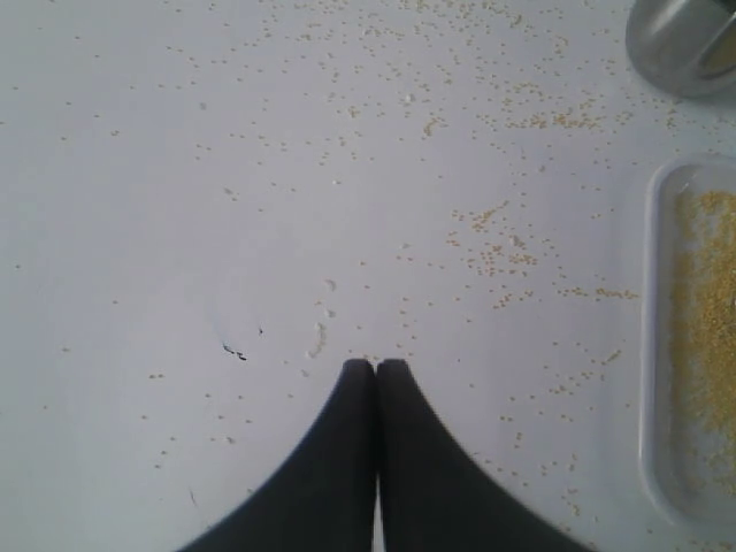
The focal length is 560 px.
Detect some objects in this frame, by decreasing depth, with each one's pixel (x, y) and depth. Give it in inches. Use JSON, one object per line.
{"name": "metal cup", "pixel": [682, 47], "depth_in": 11.9}
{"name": "yellow grain", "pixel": [703, 321], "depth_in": 11.7}
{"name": "clear plastic tray", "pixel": [674, 474], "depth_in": 10.9}

